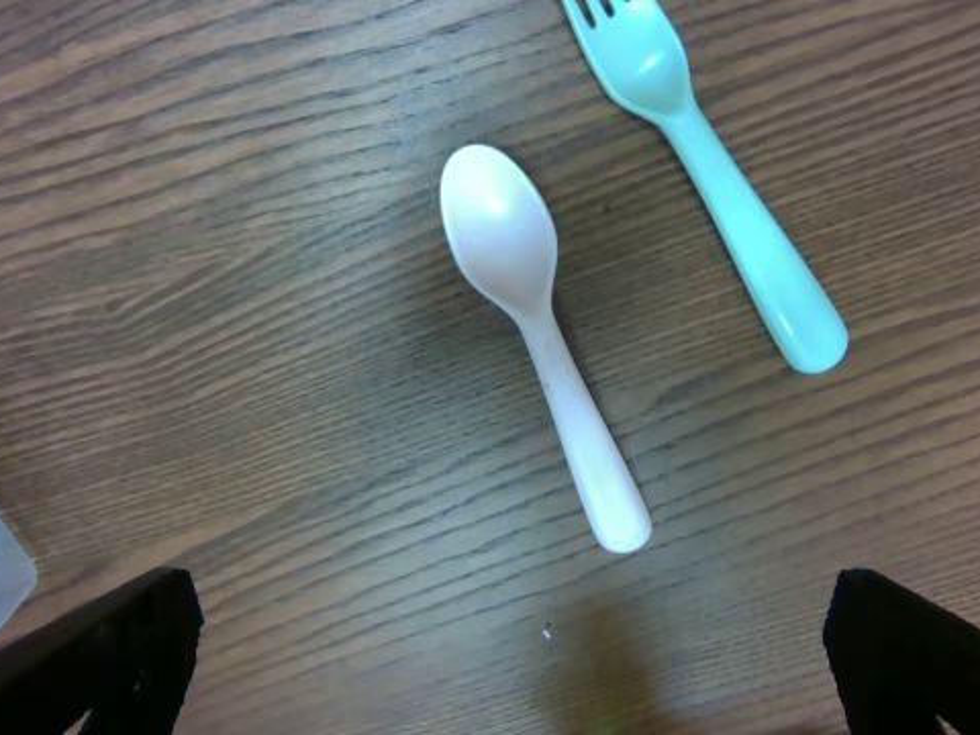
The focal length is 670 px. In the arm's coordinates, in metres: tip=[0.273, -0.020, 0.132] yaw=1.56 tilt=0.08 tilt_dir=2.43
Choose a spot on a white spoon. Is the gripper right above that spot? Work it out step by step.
White spoon: at (501, 233)
Spot straight below the gripper: (482, 318)
Error right in the image ≈ 0.006 m
Error up in the image ≈ 0.032 m
Image right, in the arm's axes = (cos(yaw), sin(yaw)) = (cos(1.56), sin(1.56)) = (0.011, 1.000)
Image up, in the arm's axes = (-sin(yaw), cos(yaw)) = (-1.000, 0.011)
Move = error right × image right + error up × image up = 0.006 × (0.011, 1.000) + 0.032 × (-1.000, 0.011) = (-0.032, 0.006) m
Goal = tip + move = (0.273, -0.020) + (-0.032, 0.006) = (0.241, -0.014) m
Distance to move = √((-0.032)² + 0.006²) = 0.033 m
Lined up (within 0.02 m)? 0.033 ≥ 0.02, so no
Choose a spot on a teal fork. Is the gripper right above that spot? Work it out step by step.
Teal fork: at (627, 39)
Spot straight below the gripper: (482, 318)
Error right in the image ≈ 0.042 m
Error up in the image ≈ 0.086 m
Image right, in the arm's axes = (cos(yaw), sin(yaw)) = (cos(1.56), sin(1.56)) = (0.011, 1.000)
Image up, in the arm's axes = (-sin(yaw), cos(yaw)) = (-1.000, 0.011)
Move = error right × image right + error up × image up = 0.042 × (0.011, 1.000) + 0.086 × (-1.000, 0.011) = (-0.086, 0.043) m
Goal = tip + move = (0.273, -0.020) + (-0.086, 0.043) = (0.187, 0.023) m
Distance to move = √((-0.086)² + 0.043²) = 0.096 m
Lined up (within 0.02 m)? 0.096 ≥ 0.02, so no
